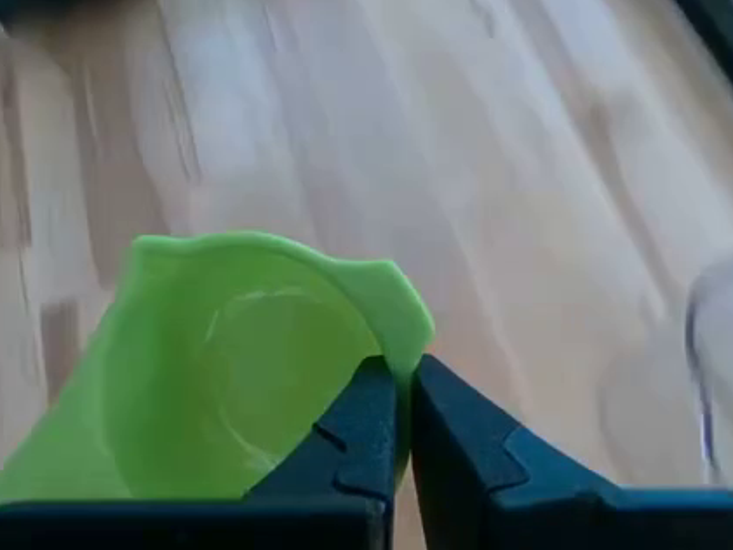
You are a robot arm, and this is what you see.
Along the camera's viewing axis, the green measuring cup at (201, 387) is fourteen centimetres out.
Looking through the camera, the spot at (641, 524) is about three centimetres away.
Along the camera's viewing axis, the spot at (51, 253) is thirty-one centimetres out.
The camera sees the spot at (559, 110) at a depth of thirty-three centimetres.
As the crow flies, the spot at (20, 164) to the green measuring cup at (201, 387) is twenty-seven centimetres.
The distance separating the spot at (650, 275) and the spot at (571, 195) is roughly six centimetres.
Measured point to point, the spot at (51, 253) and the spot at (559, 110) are thirty centimetres apart.
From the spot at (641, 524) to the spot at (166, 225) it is thirty-one centimetres.
